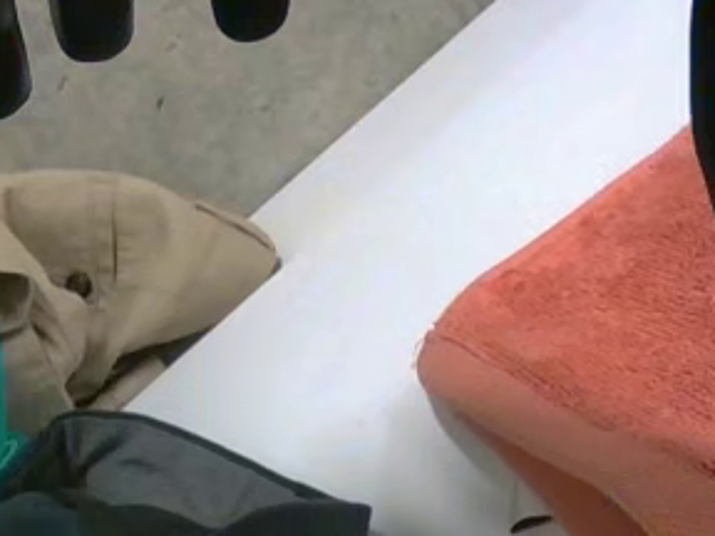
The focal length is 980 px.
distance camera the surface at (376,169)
Roughly 57.8 centimeters from the viewpoint.
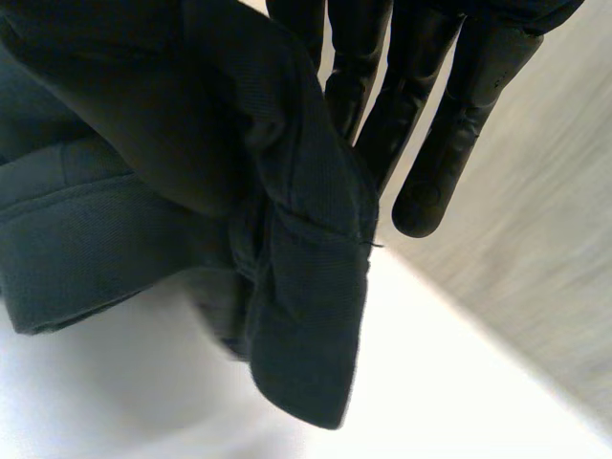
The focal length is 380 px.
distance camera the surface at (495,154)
Roughly 58.4 centimeters from the viewpoint.
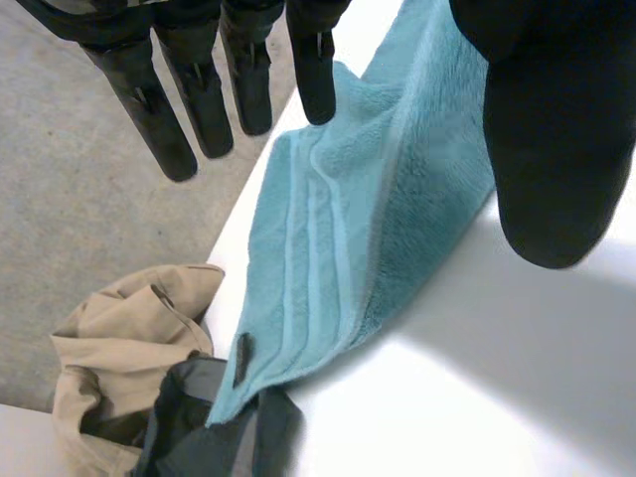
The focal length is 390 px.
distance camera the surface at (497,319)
Roughly 19.5 centimeters from the viewpoint.
